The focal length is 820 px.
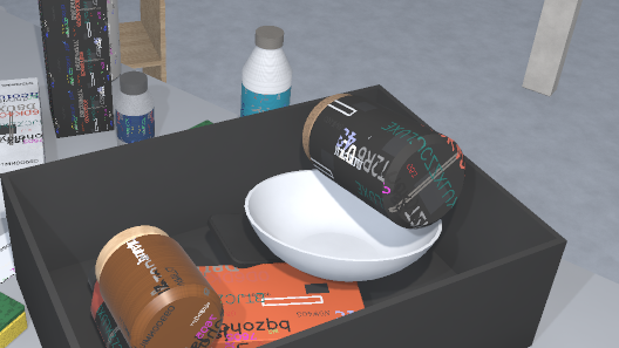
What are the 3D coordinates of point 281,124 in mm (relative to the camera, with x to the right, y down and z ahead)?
(-27, -48, 789)

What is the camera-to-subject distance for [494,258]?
736mm

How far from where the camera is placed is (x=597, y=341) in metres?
0.742

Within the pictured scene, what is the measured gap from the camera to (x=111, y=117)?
92.7 cm

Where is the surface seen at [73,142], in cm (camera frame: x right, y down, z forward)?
(-26.8, -3.6, 91.3)

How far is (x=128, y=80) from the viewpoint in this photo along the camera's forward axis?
0.864 metres

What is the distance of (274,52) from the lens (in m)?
0.848

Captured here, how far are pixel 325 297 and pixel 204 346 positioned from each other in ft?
0.438

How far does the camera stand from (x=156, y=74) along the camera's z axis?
2.008 metres

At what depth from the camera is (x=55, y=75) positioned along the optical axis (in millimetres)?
869

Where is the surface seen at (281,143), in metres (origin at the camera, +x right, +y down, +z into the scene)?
(-0.027, -0.030, 0.803)

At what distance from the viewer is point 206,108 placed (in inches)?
39.11

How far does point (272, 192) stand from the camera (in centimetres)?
76.2
